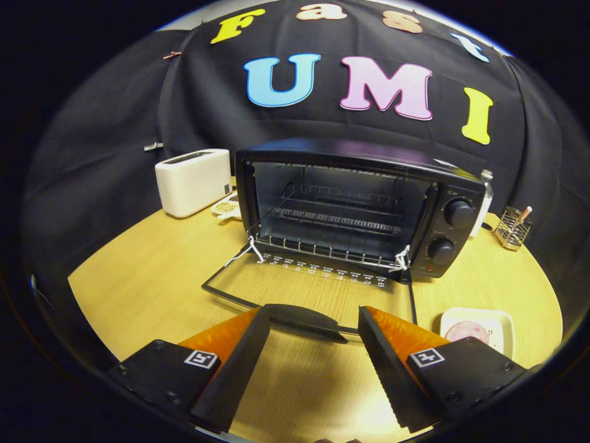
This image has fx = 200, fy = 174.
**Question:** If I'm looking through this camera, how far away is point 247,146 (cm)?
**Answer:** It's 77.1 centimetres away.

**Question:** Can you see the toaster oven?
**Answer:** Yes

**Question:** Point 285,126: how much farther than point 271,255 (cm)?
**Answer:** It's 37.3 centimetres farther away.

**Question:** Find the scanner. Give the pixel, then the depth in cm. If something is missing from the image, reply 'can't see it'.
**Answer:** can't see it

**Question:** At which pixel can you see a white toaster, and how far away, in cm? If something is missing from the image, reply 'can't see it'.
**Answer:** 194,182, 44.7 centimetres

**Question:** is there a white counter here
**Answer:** No

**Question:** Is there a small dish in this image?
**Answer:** Yes

